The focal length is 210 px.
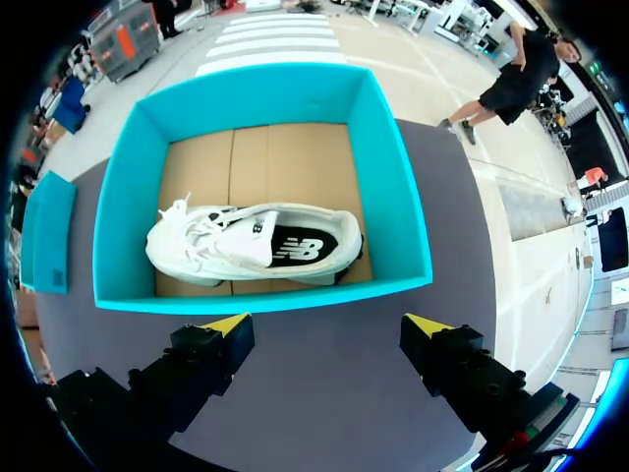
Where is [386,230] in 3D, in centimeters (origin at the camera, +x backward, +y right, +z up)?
(-25.2, 7.3, 1.4)

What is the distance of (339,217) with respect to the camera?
0.662ft

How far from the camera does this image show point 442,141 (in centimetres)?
40.0

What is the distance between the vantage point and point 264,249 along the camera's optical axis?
182 mm

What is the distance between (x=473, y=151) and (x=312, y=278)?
6.851ft

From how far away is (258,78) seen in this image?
210 mm

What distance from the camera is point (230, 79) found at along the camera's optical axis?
7.76 inches

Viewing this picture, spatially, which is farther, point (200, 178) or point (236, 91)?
point (200, 178)

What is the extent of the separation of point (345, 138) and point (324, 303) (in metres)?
0.299

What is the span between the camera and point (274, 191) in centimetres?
30.4

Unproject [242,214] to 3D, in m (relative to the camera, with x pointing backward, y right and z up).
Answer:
(-0.195, -0.086, 0.027)

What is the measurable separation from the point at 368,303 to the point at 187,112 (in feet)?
1.395

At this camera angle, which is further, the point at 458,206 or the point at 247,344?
the point at 458,206

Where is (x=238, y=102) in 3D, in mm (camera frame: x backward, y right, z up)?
(-249, -141, 218)

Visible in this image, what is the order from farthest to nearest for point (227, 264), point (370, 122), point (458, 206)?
point (458, 206)
point (370, 122)
point (227, 264)

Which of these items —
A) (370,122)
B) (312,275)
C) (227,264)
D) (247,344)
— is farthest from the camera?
(370,122)

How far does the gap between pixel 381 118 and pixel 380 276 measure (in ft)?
0.693

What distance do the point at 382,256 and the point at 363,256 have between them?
4.4 centimetres

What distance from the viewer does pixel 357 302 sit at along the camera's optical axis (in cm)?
29.8

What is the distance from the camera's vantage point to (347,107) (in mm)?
300

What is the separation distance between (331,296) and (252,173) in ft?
0.796

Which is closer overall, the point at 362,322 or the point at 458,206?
the point at 362,322

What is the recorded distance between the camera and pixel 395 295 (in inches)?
12.19
